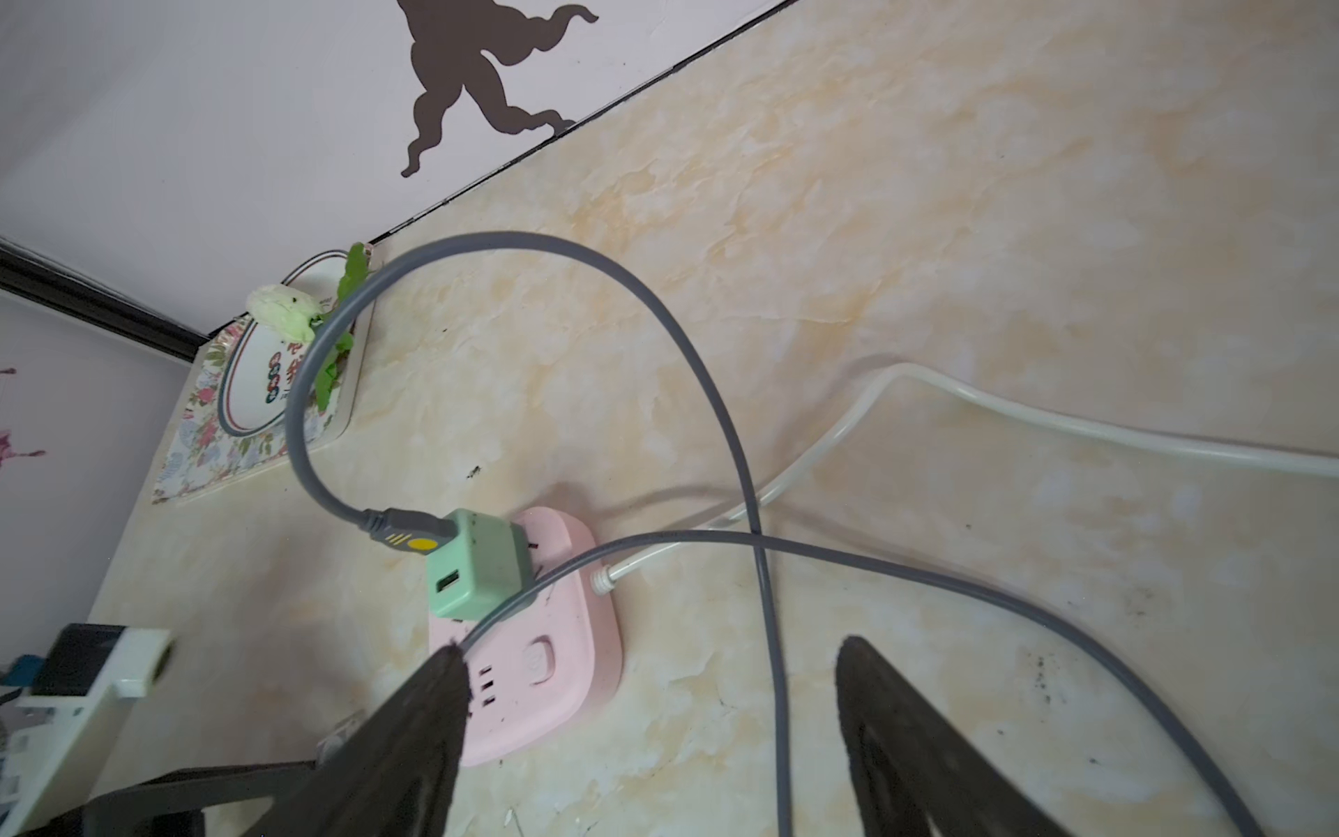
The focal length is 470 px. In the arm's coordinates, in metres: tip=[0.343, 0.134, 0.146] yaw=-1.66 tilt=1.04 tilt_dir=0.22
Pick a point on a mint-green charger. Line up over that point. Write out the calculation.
Mint-green charger: pixel (475, 564)
Spot straight below the gripper: (800, 674)
Gap right in the picture ≈ -0.118 m
Gap up in the picture ≈ 0.039 m
Picture right, in the arm's axes = (cos(yaw), sin(yaw)) = (cos(-1.66), sin(-1.66)) = (-0.089, -0.996)
Picture up, in the arm's axes = (-sin(yaw), cos(yaw)) = (0.996, -0.089)
Move = gap right · picture right + gap up · picture up = -0.118 · (-0.089, -0.996) + 0.039 · (0.996, -0.089) = (0.049, 0.114) m
Goal = tip + move = (0.343, 0.134) + (0.049, 0.114) = (0.392, 0.248) m
Length of the move = √(0.049² + 0.114²) = 0.124 m
Already lined up (within 0.02 m)? 0.124 ≥ 0.02, so no
